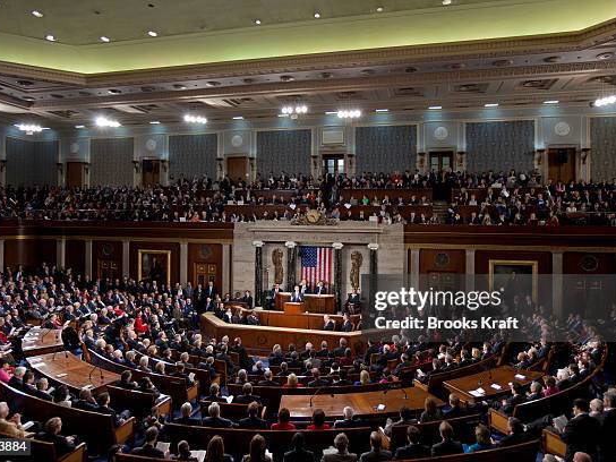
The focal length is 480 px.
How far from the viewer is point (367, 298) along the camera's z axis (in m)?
17.6

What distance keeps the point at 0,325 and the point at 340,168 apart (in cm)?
1589

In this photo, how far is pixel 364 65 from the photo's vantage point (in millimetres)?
16023

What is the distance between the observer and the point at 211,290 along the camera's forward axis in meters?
19.2

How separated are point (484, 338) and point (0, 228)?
19.9 meters

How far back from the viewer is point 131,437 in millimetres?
7224

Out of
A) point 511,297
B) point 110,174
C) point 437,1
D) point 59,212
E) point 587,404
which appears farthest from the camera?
point 110,174

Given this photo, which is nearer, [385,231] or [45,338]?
[45,338]

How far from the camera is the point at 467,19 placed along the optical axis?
14.9 m

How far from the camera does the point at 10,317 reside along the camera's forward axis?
12701mm

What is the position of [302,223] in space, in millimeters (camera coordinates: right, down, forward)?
(-197, -280, 18203)

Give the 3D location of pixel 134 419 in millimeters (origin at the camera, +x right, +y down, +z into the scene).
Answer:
(-2596, 2815, 7096)

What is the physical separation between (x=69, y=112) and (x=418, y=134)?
16.8 m

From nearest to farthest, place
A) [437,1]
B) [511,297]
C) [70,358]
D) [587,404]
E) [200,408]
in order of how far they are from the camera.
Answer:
[587,404]
[200,408]
[70,358]
[437,1]
[511,297]

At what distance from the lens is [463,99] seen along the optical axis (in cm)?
2011

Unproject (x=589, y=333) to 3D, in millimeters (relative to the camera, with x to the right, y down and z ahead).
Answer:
(7355, 2680, 12659)

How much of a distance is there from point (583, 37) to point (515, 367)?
9.72 metres

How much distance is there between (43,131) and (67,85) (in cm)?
981

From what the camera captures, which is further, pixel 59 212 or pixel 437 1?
pixel 59 212

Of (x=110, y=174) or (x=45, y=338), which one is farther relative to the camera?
(x=110, y=174)

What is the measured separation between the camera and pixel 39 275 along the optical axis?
20.6 m

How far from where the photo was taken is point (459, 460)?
16.7 ft

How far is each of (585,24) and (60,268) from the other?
880 inches
